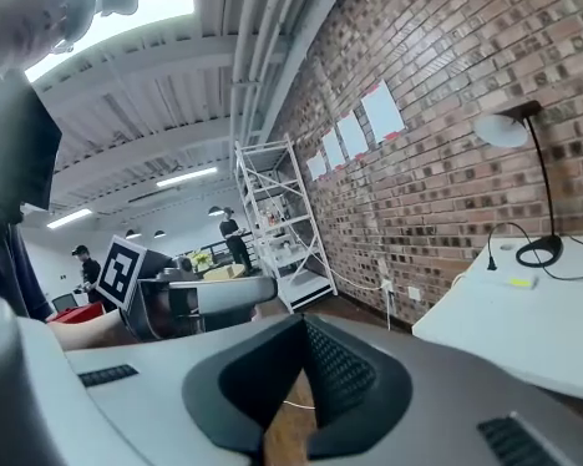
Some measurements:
How far is point (360,194) from where the picture was taken? Tell me briefly.
=> Point (360,194) has a depth from the camera of 4 ft.
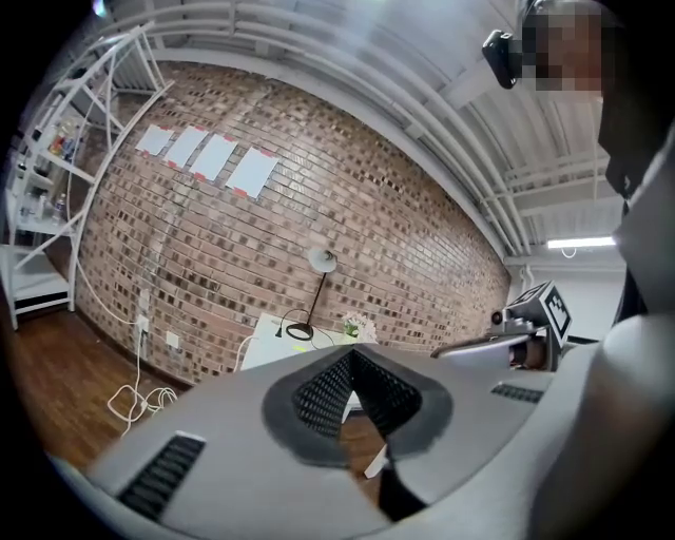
How far is point (323,286) from where the picture was taken? Tell me briefly.
=> Point (323,286) has a depth from the camera of 3 ft.
